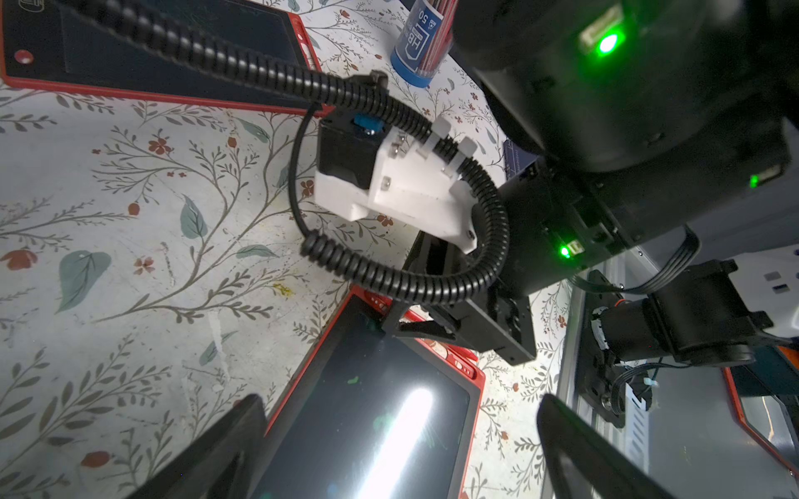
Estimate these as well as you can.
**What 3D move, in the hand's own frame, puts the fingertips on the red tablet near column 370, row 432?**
1.9cm left, 10.1cm down and 5.4cm forward to get there.

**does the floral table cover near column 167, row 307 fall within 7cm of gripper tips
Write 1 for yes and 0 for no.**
0

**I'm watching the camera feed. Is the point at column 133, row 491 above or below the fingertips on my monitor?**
The point at column 133, row 491 appears below the fingertips in the picture.

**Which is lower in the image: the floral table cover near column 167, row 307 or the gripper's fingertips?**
In the image, the gripper's fingertips appear lower than the floral table cover near column 167, row 307.

